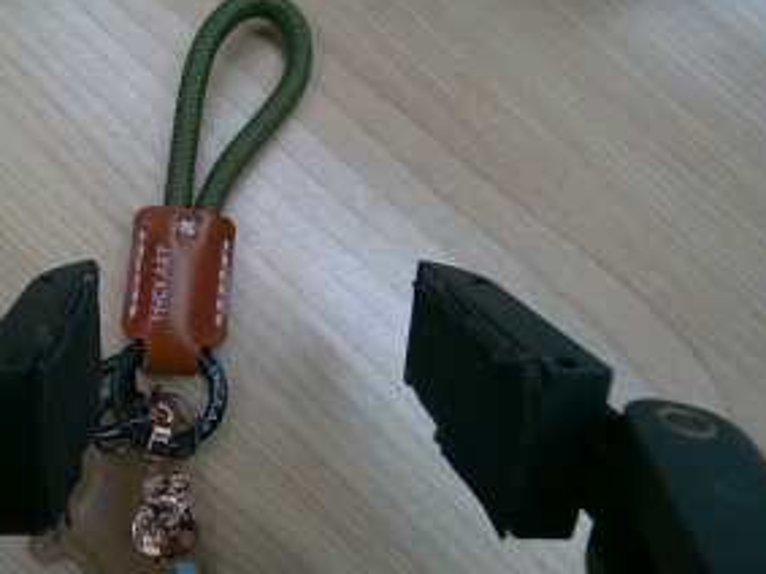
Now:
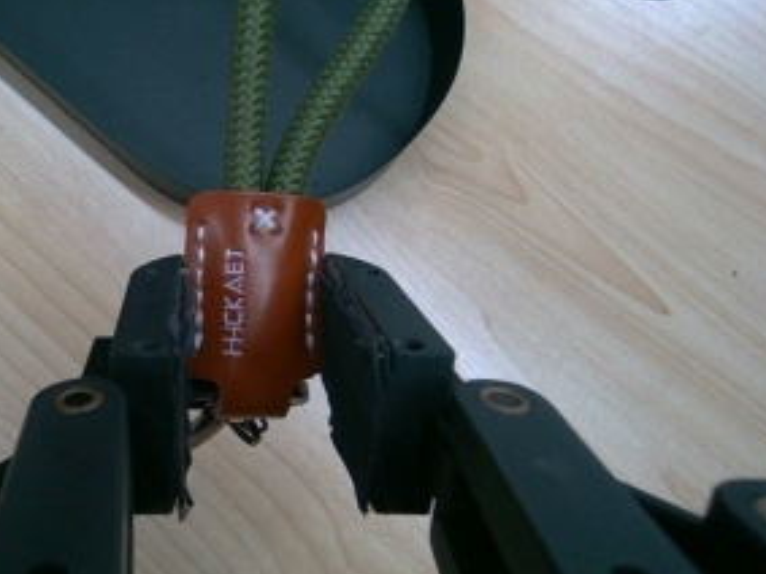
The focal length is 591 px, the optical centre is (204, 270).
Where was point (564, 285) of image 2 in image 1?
out of view
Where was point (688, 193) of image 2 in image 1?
out of view
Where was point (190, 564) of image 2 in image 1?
hidden
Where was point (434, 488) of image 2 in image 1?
on the gripper
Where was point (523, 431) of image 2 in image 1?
on the gripper
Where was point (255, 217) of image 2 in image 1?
moved
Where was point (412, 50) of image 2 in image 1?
out of view
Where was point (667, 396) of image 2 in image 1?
out of view
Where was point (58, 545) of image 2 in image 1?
on the gripper
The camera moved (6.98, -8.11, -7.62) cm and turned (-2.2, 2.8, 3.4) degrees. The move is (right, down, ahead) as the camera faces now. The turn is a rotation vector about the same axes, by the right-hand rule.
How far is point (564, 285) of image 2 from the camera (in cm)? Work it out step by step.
In image 1: out of view, so can't triangulate
Depth ~ 23.9 cm
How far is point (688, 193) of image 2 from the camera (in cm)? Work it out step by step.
In image 1: out of view, so can't triangulate
Depth ~ 24.5 cm
